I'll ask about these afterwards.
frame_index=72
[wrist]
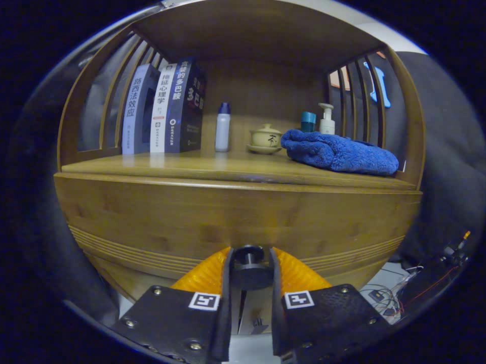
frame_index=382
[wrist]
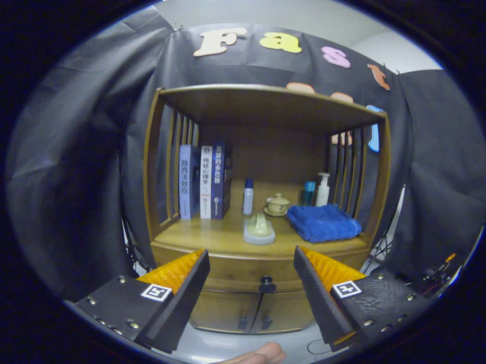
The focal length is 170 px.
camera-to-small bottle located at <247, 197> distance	55.5 centimeters.
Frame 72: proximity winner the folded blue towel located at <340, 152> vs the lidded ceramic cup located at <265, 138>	The folded blue towel.
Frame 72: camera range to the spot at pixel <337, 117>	40.9 centimeters.
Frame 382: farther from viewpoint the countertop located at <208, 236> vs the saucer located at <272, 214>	The saucer.
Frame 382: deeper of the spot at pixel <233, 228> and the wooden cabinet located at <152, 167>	The spot at pixel <233, 228>.
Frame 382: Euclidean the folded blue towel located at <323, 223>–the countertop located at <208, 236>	28.5 centimeters.
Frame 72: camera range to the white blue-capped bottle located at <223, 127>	36.3 centimeters.
